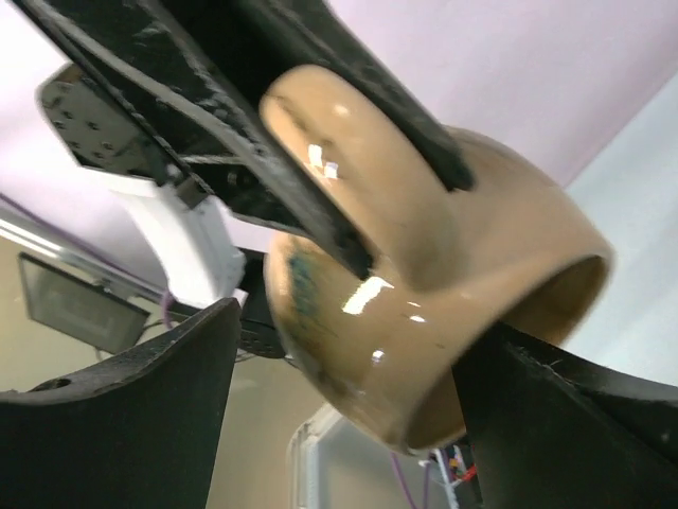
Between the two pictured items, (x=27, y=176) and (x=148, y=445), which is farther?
(x=27, y=176)

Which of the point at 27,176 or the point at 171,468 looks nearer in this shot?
the point at 171,468

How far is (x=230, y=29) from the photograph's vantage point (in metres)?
0.098

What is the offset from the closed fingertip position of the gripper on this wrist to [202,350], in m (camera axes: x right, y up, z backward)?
(-0.037, -0.009, 0.037)

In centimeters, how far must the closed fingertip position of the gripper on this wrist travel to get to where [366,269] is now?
5.8

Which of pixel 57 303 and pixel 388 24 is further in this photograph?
pixel 57 303

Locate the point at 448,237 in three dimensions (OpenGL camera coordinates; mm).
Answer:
(21, 4, -84)

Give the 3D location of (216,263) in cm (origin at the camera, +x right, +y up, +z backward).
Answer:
(-11.3, -0.6, -36.7)

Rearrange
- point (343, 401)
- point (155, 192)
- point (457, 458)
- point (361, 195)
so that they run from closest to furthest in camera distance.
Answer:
point (361, 195) < point (343, 401) < point (155, 192) < point (457, 458)

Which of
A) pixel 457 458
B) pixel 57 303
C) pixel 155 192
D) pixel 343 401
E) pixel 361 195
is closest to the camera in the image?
pixel 361 195

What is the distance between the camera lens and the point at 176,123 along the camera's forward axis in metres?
0.127

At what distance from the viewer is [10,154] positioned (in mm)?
667

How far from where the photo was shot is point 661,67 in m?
0.674

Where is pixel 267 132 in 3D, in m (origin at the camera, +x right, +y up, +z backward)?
(-0.016, 0.026, -0.086)

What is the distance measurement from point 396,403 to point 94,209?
2.537 ft

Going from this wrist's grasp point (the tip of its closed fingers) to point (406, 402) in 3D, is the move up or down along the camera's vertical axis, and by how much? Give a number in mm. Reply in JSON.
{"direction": "down", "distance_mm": 19}

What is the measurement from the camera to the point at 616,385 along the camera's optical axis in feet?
0.217

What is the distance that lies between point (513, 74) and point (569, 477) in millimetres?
723

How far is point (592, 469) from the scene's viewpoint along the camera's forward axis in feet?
0.206

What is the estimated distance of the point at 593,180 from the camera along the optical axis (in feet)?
2.148

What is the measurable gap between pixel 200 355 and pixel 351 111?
7.4 centimetres

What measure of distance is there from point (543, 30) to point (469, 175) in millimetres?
705

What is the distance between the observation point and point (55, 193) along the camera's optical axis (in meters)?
0.703

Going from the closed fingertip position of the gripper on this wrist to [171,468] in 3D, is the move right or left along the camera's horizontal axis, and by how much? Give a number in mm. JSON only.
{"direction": "left", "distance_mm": 37}

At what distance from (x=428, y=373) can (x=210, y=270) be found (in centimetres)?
30.1

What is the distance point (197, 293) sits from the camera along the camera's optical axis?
0.391 m

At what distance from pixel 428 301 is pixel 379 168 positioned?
32mm
